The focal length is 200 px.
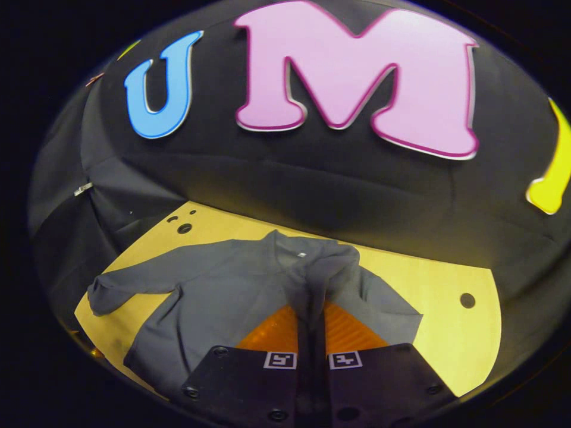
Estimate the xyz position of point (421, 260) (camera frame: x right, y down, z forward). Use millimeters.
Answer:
(340, 132, 381)

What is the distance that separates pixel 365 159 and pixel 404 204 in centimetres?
12.5

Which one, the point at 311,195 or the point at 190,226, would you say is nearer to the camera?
the point at 311,195

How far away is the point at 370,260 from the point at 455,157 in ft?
1.046

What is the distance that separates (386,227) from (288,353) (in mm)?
362

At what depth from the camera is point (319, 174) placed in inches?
12.45

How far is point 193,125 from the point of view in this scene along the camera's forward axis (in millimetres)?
325

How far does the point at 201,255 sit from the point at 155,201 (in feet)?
1.416

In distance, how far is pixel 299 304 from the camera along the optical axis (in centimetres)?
12.9

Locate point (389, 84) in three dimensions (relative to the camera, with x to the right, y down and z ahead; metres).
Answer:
(0.121, -0.185, 0.156)

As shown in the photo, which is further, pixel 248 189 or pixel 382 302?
pixel 248 189

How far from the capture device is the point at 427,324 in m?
0.236

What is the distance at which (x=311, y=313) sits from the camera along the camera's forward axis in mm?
115

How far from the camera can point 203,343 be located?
236 mm

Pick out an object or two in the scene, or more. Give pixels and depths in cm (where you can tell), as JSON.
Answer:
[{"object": "grey sleeve", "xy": [324, 270], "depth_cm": 15.8}, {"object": "yellow wooden table", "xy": [448, 333]}]

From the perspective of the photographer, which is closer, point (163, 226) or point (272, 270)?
point (272, 270)

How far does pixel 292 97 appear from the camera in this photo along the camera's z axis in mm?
223

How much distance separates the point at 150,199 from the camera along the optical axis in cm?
65.4
